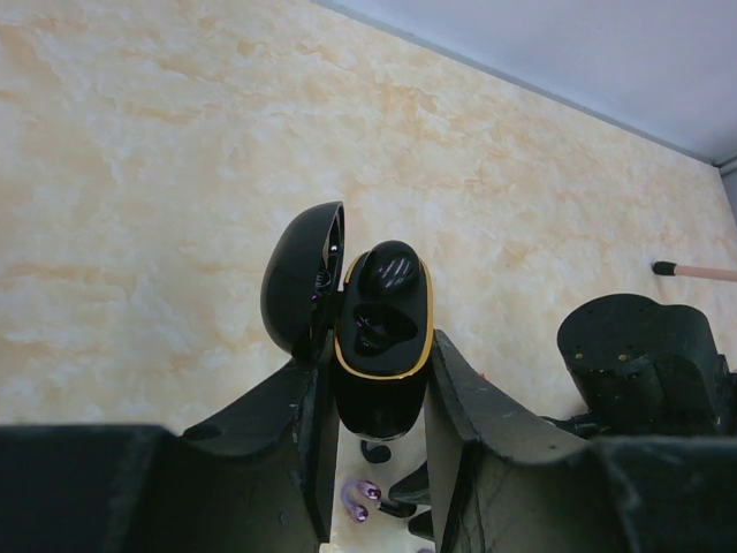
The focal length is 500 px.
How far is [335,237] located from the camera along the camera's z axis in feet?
0.426

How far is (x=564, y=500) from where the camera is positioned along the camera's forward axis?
0.038m

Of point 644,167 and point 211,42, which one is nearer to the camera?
point 211,42

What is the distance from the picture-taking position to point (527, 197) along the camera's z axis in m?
0.584

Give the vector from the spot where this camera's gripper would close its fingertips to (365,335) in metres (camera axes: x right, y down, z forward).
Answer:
(-0.004, -0.006, -0.037)

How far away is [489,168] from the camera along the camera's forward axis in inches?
22.39

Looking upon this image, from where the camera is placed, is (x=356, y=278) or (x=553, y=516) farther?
(x=356, y=278)

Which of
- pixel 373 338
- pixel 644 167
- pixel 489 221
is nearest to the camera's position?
pixel 373 338

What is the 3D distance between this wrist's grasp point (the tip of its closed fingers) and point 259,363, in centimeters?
24.0

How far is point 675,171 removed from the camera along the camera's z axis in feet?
2.589

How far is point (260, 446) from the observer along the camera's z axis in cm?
6.3

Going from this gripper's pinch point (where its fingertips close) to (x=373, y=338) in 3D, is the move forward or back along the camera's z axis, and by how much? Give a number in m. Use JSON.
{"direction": "back", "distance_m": 0.037}

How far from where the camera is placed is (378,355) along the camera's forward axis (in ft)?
0.360

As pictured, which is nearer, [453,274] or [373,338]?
[373,338]

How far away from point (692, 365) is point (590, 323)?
0.054 meters

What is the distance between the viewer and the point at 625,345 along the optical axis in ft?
0.812

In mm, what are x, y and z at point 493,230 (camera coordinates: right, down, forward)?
(136, -49, 537)

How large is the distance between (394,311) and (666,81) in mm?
790

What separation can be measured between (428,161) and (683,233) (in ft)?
1.526

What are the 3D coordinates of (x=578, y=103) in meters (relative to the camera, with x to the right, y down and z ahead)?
(0.320, -0.264, 0.745)

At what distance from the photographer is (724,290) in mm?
739

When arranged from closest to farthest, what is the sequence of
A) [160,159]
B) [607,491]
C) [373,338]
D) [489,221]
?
[607,491], [373,338], [160,159], [489,221]

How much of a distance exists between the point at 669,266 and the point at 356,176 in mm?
454

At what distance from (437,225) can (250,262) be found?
7.77 inches

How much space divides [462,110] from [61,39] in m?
0.398

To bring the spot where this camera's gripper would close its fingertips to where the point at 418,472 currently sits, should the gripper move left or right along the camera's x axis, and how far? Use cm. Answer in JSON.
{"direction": "right", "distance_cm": 3.4}

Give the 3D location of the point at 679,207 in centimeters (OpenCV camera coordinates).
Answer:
(48.3, -10.6, 75.4)
